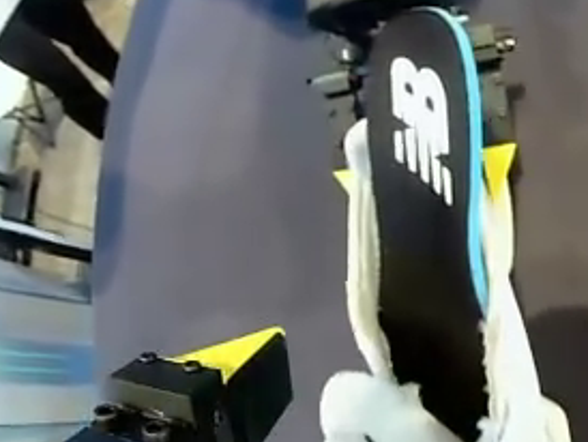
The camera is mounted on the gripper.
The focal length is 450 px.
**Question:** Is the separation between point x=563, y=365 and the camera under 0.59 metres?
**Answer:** yep

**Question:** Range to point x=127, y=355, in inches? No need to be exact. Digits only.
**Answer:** 18

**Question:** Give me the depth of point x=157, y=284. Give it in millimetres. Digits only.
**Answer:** 437

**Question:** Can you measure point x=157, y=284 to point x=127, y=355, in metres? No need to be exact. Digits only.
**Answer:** 0.09

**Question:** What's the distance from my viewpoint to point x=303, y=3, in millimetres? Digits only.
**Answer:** 410

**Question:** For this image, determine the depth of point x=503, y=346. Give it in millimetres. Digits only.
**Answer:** 172

